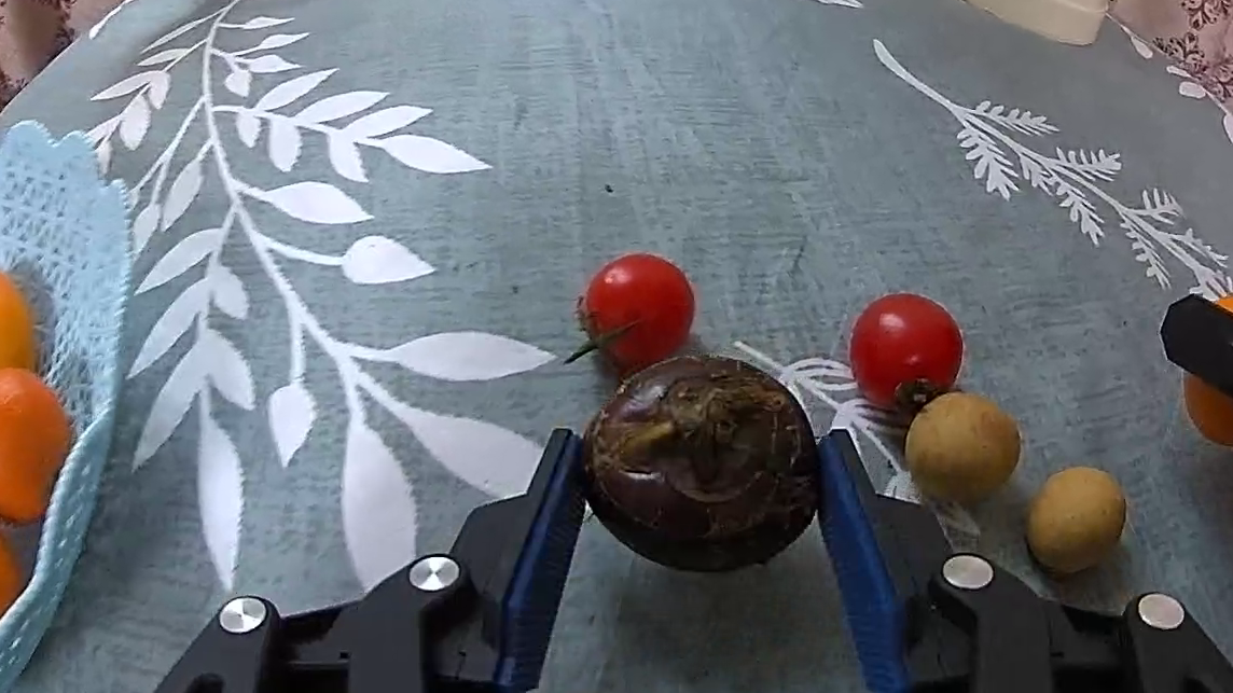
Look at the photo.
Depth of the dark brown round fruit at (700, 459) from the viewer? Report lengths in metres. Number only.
0.104
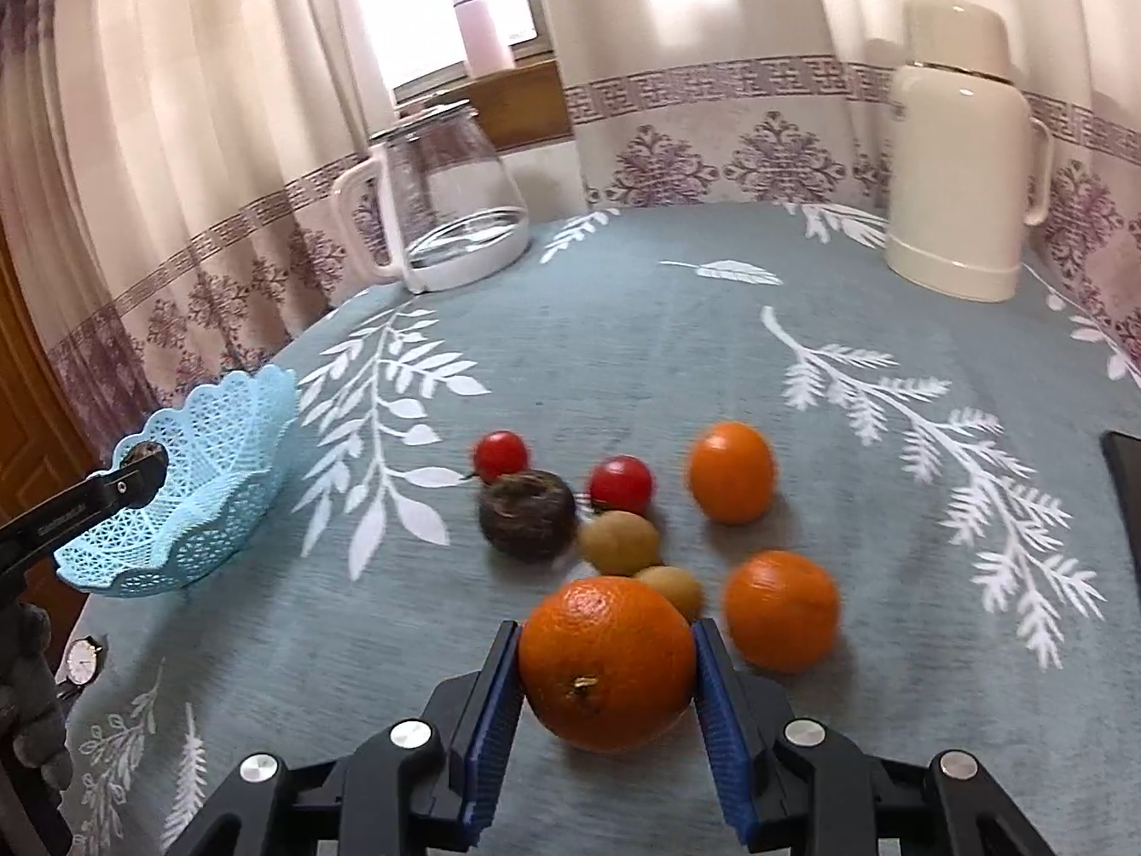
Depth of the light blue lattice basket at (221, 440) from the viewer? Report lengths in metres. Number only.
0.327
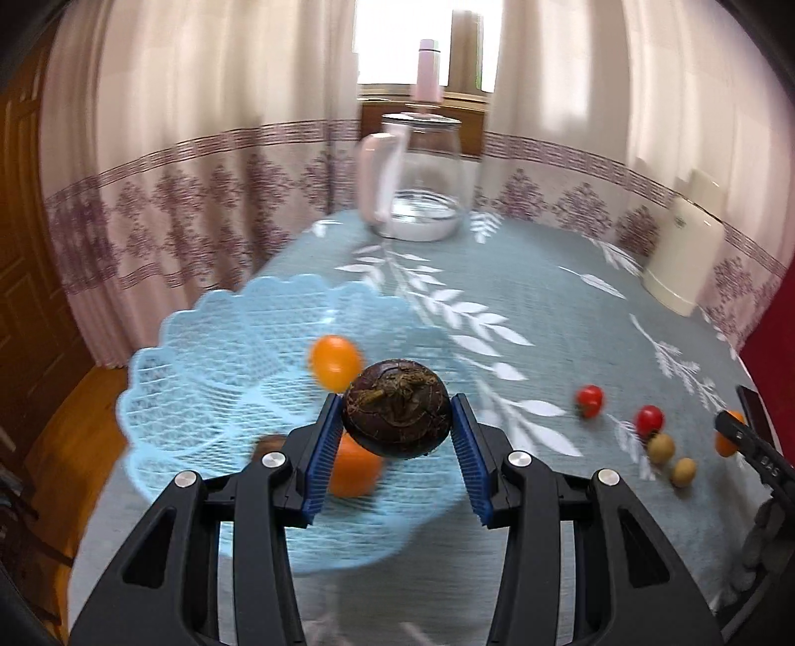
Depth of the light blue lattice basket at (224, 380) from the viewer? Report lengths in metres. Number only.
0.202
